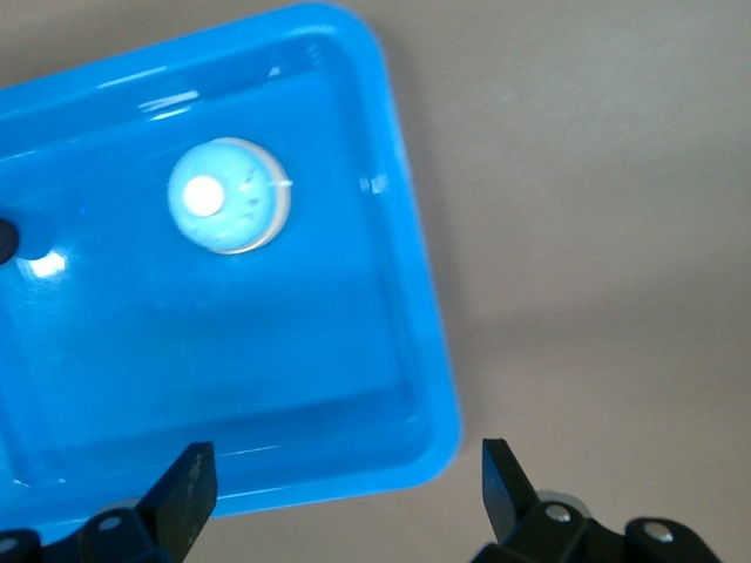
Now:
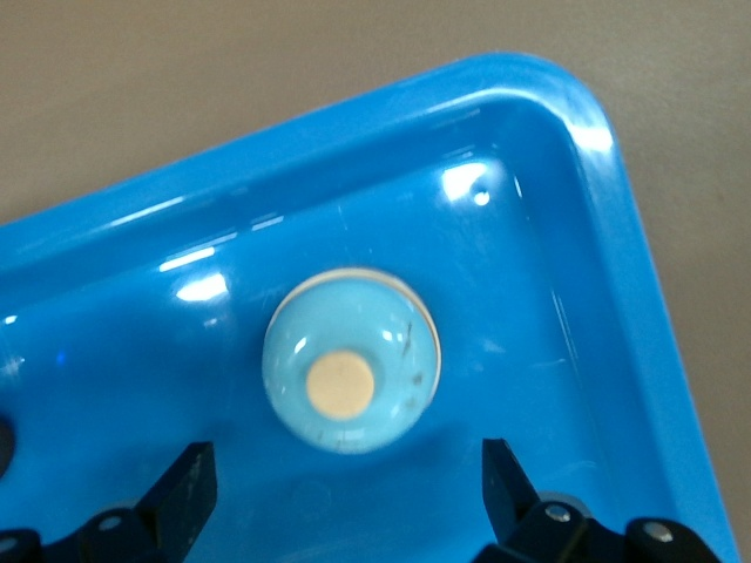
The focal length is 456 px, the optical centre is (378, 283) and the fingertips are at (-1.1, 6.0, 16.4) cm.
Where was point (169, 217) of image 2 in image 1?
[132, 86]
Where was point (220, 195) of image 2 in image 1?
[161, 74]
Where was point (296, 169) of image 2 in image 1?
[203, 63]
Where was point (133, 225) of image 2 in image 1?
[109, 89]
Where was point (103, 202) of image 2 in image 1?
[91, 72]
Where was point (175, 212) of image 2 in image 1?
[135, 83]
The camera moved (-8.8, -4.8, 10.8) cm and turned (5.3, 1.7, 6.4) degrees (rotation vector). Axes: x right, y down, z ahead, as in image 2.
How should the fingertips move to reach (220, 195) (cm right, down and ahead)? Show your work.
Match in image 1: (161, 74)
Lens distortion: small
With the camera's turn undone = (161, 74) rotated by (-5.3, -1.7, -6.4) degrees = (133, 146)
Shift in x = 133 − 220 = -87 px
Pixels from centre = 133 − 378 = -245 px
Depth = (focal length × move right − pixels from centre × move ahead) / shift = (456 × (-8.8) − (-245) × 10.8) / (-87) = (-4012.8 − (-2646)) / (-87) = -1366.8 / (-87) = 15.7 cm
Right of the camera = (x − centre x) × depth / focal length = (220 − 378) × 15.7 / 456 = -5.4 cm
Down from the camera = (y − centre y) × depth / focal length = (195 − 283) × 15.7 / 456 = -3.0 cm
From the fingertips = (right, down, depth) − fingertips = (-5.4, -3.0, 15.7) − (-1.1, 6.0, 16.4) = (-4.3, -9.0, -0.7) cm
Would the fingertips close on that exact spot? no
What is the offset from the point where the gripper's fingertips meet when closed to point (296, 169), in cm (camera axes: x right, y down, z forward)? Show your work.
Match in image 1: (203, 63)
Lens distortion: small
With the camera's turn undone = (203, 63) rotated by (-5.3, -1.7, -6.4) degrees = (173, 131)
Shift in x = 173 − 296 = -123 px
Pixels from centre = 173 − 378 = -205 px
Depth = (focal length × move right − pixels from centre × move ahead) / shift = (456 × (-8.8) − (-205) × 10.8) / (-123) = (-4012.8 − (-2214)) / (-123) = -1798.8 / (-123) = 14.6 cm
Right of the camera = (x − centre x) × depth / focal length = (296 − 378) × 14.6 / 456 = -2.6 cm
Down from the camera = (y − centre y) × depth / focal length = (169 − 283) × 14.6 / 456 = -3.6 cm
From the fingertips = (right, down, depth) − fingertips = (-2.6, -3.6, 14.6) − (-1.1, 6.0, 16.4) = (-1.5, -9.6, -1.8) cm
Would the fingertips close on that exact spot? no
